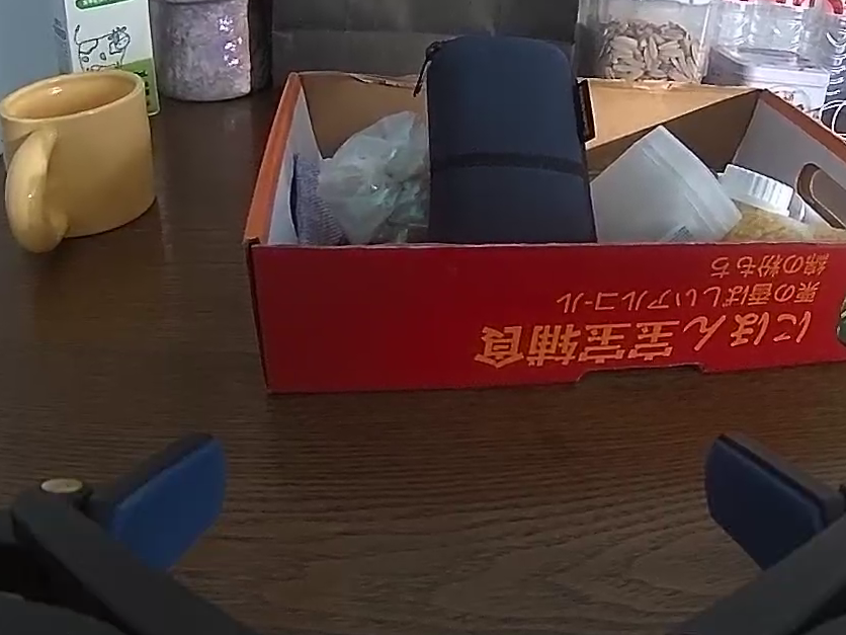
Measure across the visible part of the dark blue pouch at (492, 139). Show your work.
Real size ≈ 6.9 cm
Edge pixels: (428, 141), (582, 138)
Apparent size = √((582 − 428)² + (141 − 138)²) = 154 px
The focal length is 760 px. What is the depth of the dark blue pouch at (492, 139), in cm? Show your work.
Distance from the camera = focal length × real size / apparent size = 760 × 6.9 / 154 = 34.1 cm
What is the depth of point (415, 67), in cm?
62.2
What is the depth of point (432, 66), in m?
0.34
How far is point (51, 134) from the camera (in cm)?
36.7
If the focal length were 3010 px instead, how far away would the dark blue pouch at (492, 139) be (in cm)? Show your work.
Distance from the camera = focal length × real size / apparent size = 3010 × 6.9 / 154 = 134.9 cm
